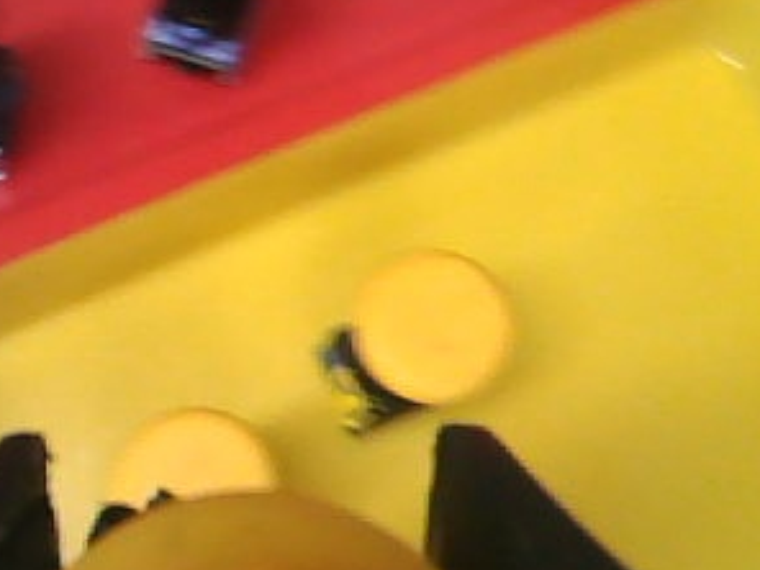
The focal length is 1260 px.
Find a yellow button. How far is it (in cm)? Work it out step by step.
Pixel: (430, 317)
Opposite edges: (377, 272), (486, 381)
Apparent size = √((486 − 377)² + (381 − 272)²) = 154 px
Actual size ≈ 3.6 cm
Depth = focal length × actual size ÷ apparent size = 1260 × 3.6 ÷ 154 = 29.5 cm
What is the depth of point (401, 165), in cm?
39.7
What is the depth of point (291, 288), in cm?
38.1
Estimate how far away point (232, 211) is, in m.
0.376
